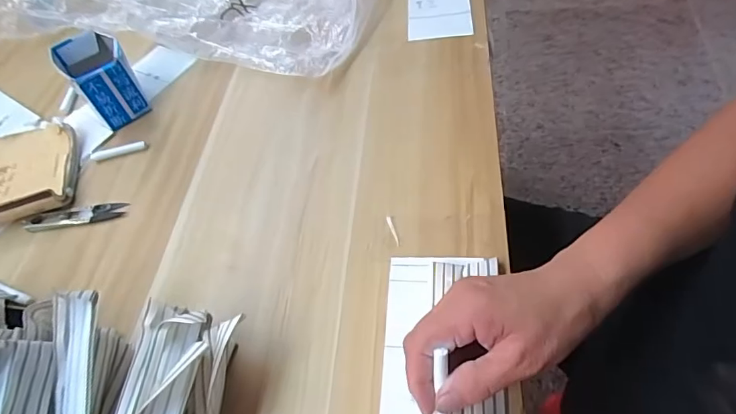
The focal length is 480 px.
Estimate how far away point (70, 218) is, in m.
0.471
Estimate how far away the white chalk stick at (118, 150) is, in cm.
51.9
